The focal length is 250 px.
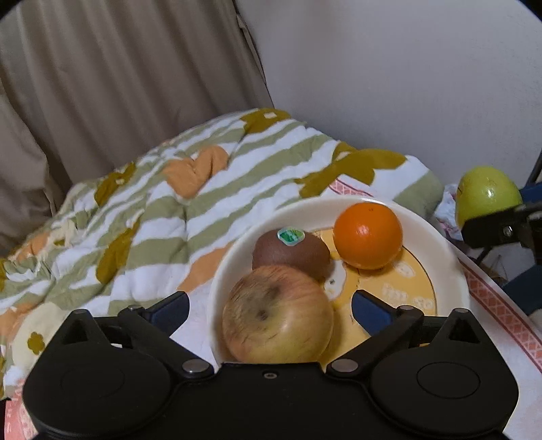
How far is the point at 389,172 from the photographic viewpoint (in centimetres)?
41.1

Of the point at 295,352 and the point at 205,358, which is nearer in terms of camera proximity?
the point at 295,352

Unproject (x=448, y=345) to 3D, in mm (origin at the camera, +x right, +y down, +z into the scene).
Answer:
(57, 35, 60)

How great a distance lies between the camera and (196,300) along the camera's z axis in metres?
0.25

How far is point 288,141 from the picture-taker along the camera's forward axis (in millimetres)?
721

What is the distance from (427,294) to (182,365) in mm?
191

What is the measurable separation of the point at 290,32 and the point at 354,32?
306 mm

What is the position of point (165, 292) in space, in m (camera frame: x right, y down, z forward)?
(-0.209, 0.113, 0.468)

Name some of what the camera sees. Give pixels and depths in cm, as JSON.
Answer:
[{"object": "red-yellow apple", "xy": [278, 325], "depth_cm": 13.4}, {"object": "stickered kiwi", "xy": [291, 252], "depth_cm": 19.1}]

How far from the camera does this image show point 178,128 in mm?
1148

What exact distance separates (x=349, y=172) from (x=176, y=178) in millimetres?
481

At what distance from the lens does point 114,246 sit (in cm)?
57.6

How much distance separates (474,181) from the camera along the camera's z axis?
0.12 m

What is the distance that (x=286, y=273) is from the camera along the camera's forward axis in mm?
153

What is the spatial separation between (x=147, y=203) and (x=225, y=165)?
0.841ft

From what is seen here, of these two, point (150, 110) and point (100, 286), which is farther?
point (150, 110)

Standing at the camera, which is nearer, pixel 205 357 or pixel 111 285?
pixel 205 357

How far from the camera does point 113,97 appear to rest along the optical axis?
0.87 metres
